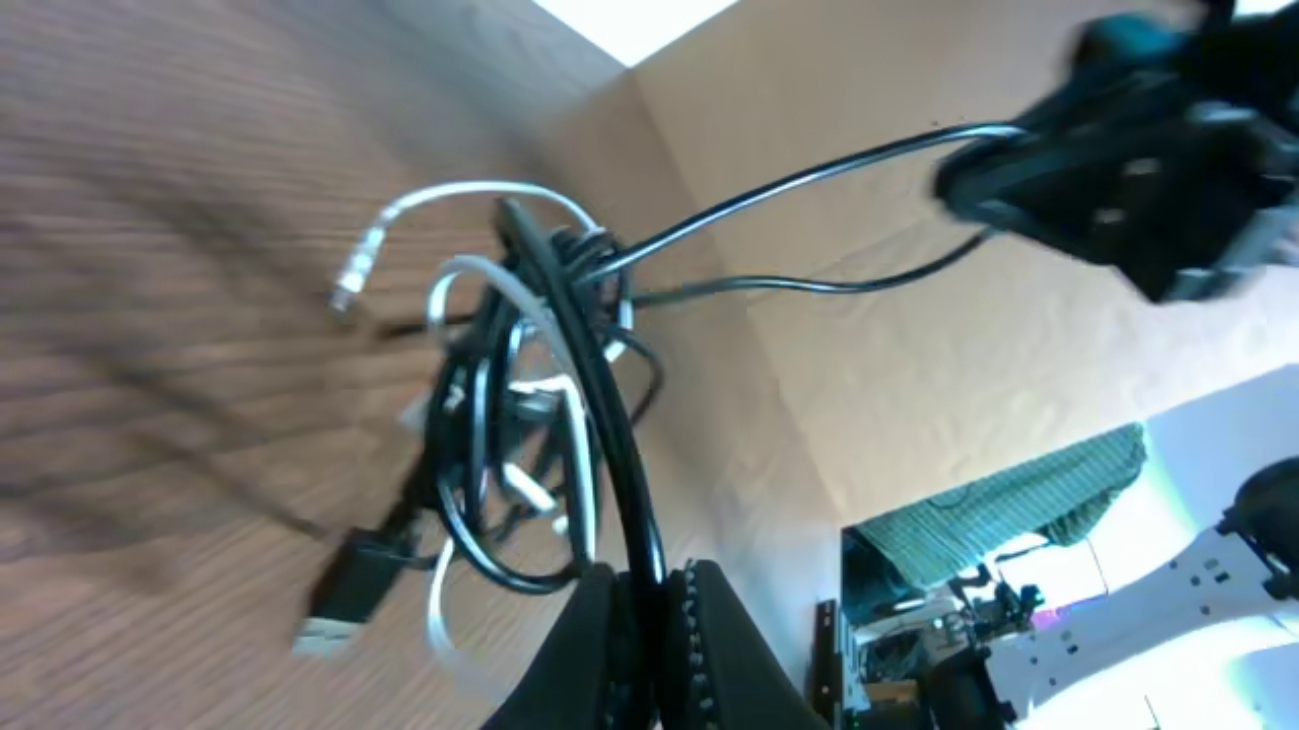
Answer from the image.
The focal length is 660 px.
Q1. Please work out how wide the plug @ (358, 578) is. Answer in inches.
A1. 0.8

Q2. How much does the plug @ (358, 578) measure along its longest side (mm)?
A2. 47

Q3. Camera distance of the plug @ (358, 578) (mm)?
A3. 223

